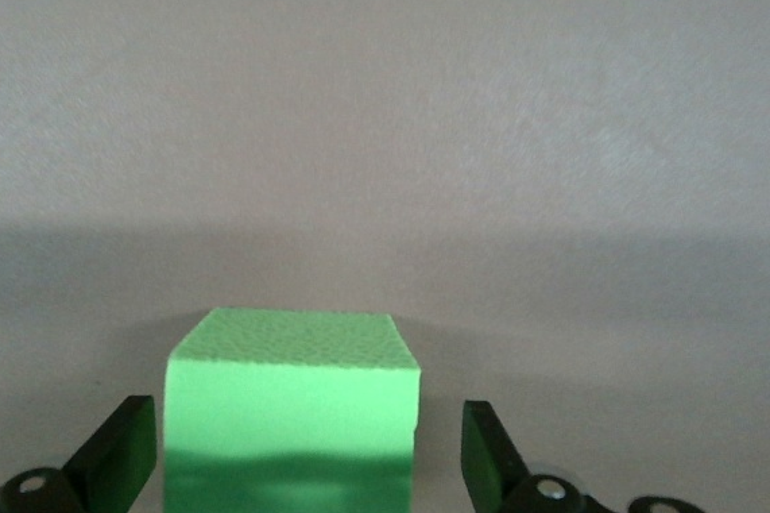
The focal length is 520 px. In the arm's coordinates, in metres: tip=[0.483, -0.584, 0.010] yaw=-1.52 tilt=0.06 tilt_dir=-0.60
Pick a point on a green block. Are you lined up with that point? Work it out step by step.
Green block: pixel (291, 405)
Spot straight below the gripper: (309, 426)
Error right in the picture ~ -0.002 m
Error up in the picture ~ 0.025 m
Picture right, in the arm's axes = (cos(yaw), sin(yaw)) = (cos(-1.52), sin(-1.52)) = (0.051, -0.999)
Picture up, in the arm's axes = (-sin(yaw), cos(yaw)) = (0.999, 0.051)
Move = error right * picture right + error up * picture up = -0.002 * (0.051, -0.999) + 0.025 * (0.999, 0.051) = (0.025, 0.003) m
Goal = tip + move = (0.483, -0.584) + (0.025, 0.003) = (0.508, -0.581) m
Length of the move = sqrt(0.025**2 + 0.003**2) = 0.025 m
Lined up (within 0.02 m)? 0.025 >= 0.02, so no
